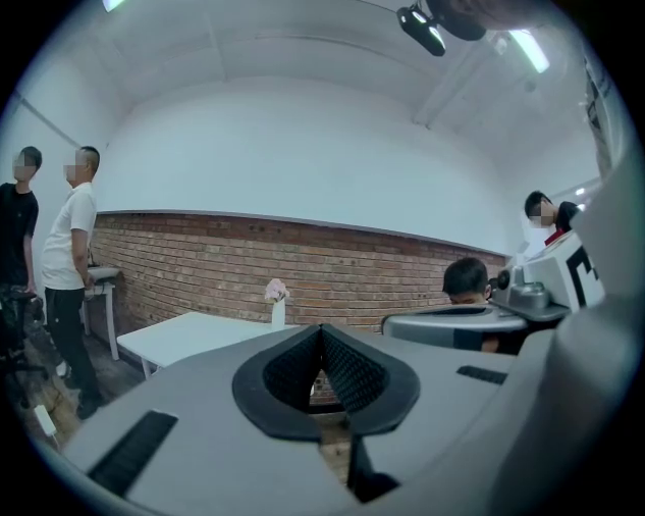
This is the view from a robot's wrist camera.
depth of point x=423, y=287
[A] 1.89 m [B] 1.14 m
[B]
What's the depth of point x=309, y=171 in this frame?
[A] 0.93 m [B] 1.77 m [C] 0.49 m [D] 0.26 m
[A]
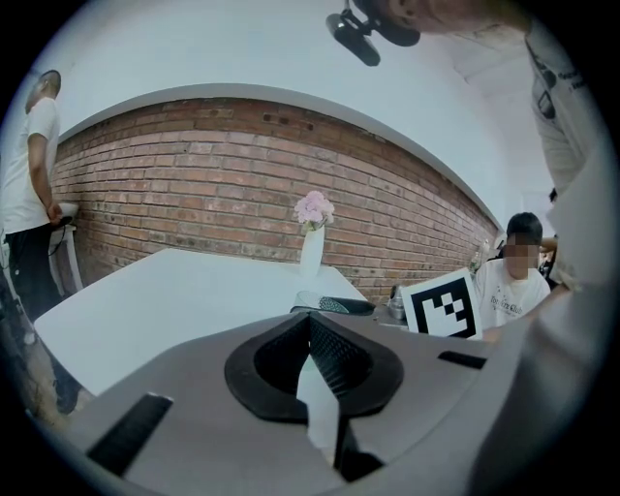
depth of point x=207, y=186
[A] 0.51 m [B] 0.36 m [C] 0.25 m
[A]
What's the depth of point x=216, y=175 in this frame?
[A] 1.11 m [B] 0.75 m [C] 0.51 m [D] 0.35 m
[C]
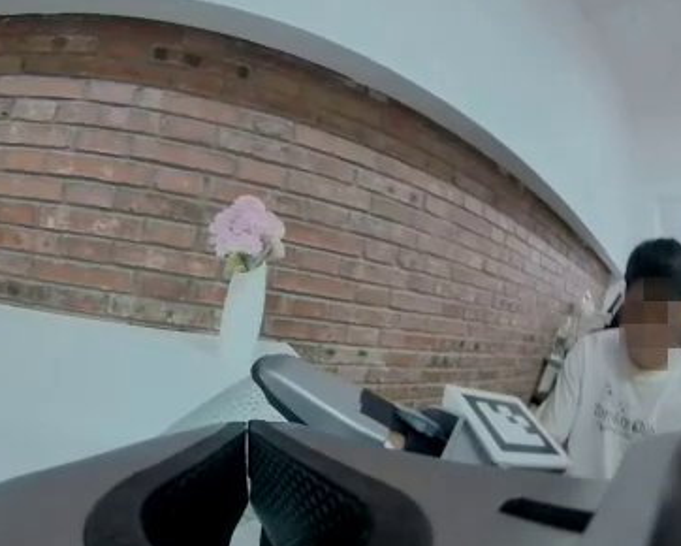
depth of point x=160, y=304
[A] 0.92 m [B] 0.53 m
[B]
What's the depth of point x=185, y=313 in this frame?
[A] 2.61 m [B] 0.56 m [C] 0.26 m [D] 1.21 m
[B]
